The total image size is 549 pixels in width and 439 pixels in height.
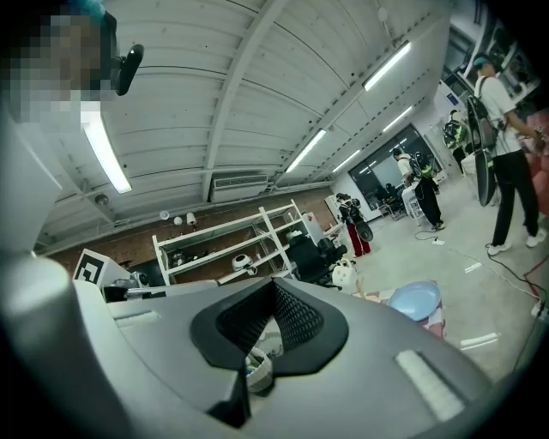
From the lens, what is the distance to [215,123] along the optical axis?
1.282m

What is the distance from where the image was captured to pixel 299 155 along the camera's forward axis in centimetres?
241.7

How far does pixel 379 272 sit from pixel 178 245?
3.385 metres

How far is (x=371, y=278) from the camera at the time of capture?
1.645m

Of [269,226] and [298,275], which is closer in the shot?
[298,275]

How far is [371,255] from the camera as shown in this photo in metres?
2.299

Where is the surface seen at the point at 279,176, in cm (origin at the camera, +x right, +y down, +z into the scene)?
(12.8, -106.9, 342.8)

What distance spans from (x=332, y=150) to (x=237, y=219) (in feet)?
11.260

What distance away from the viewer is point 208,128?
1.447 meters

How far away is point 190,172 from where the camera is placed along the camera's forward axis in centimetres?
176.9

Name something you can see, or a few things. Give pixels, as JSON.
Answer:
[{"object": "round light blue plate", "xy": [416, 301]}]

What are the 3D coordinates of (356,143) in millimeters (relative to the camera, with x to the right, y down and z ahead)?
(2607, -2291, 3408)

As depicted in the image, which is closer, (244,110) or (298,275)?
(244,110)

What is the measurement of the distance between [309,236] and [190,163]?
2887 millimetres

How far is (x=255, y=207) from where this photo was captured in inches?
134.22

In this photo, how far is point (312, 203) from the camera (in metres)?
4.735

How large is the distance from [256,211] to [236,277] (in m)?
1.685

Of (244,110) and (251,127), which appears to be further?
(251,127)
